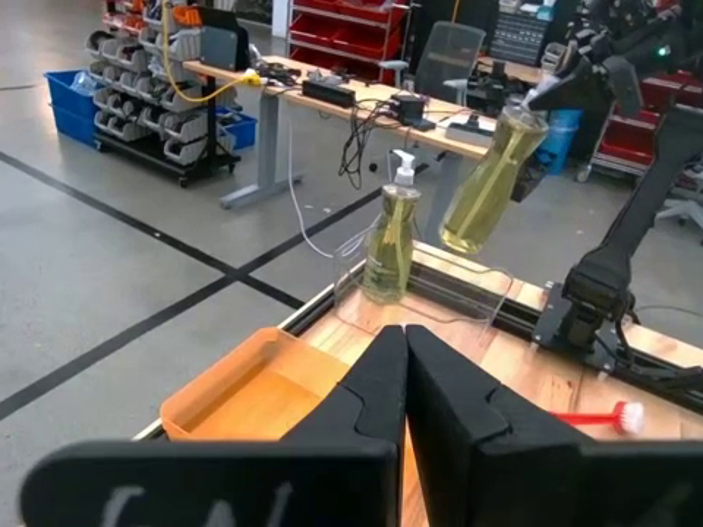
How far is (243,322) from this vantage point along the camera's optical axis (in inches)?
79.28

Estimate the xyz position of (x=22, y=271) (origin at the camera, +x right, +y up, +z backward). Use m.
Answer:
(-1.454, -0.036, -2.117)

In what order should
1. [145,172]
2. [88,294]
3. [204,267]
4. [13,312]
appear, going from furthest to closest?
[145,172] → [204,267] → [88,294] → [13,312]

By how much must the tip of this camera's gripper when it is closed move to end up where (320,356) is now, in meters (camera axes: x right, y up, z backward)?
(-0.052, -0.097, -0.487)

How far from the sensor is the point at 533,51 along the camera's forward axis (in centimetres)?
423.1

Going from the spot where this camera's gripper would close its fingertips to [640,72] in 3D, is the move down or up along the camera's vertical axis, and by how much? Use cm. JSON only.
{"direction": "up", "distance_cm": 22.3}

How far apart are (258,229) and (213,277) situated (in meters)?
0.533

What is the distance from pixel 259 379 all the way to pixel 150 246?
202.1 centimetres

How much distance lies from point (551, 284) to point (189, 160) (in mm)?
2638

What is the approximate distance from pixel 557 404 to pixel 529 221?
2.853 metres

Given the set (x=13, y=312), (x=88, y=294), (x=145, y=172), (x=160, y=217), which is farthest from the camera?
(x=145, y=172)

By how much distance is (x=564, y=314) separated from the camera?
781 millimetres

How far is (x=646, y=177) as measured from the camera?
674 millimetres

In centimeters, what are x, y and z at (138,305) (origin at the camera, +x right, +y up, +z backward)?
(-90.2, -17.7, -202.4)

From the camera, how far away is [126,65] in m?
2.845

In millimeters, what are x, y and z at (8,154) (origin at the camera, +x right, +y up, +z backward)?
(-2233, 710, -3118)

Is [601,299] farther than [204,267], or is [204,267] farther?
[204,267]

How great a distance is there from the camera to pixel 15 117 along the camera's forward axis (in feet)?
12.016

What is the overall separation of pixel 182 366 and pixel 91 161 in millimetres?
2082

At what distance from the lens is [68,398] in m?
1.582

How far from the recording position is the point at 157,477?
0.114 ft

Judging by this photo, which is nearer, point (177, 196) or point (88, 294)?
point (88, 294)

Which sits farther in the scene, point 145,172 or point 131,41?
point 145,172

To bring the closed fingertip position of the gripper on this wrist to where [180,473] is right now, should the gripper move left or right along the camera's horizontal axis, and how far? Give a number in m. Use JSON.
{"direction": "left", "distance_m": 0.026}

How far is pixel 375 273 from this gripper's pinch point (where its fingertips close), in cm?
61.0

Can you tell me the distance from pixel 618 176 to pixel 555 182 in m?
0.659

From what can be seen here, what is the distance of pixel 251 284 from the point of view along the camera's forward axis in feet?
7.365
